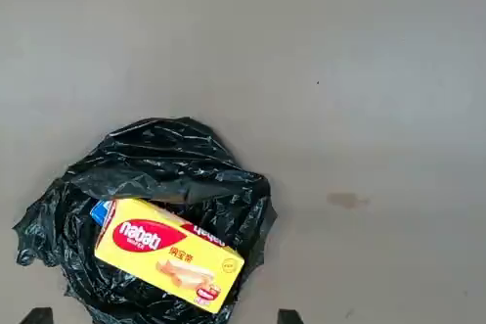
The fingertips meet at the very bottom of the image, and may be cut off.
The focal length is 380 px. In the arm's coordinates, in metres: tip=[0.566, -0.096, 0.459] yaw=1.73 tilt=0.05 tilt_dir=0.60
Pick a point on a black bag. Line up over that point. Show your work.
Black bag: pixel (173, 162)
Going straight down, the gripper lands at: (180, 187)
Error right in the picture ~ -0.011 m
Error up in the picture ~ 0.023 m
Picture right, in the arm's axes = (cos(yaw), sin(yaw)) = (cos(1.73), sin(1.73)) = (-0.159, 0.987)
Picture up, in the arm's axes = (-sin(yaw), cos(yaw)) = (-0.987, -0.159)
Move = error right * picture right + error up * picture up = -0.011 * (-0.159, 0.987) + 0.023 * (-0.987, -0.159) = (-0.021, -0.015) m
Target = tip + move = (0.566, -0.096) + (-0.021, -0.015) = (0.545, -0.111) m
Length of the move = sqrt((-0.021)**2 + (-0.015)**2) = 0.026 m
Lined up to begin with (within 0.02 m)? 0.026 >= 0.02, so no
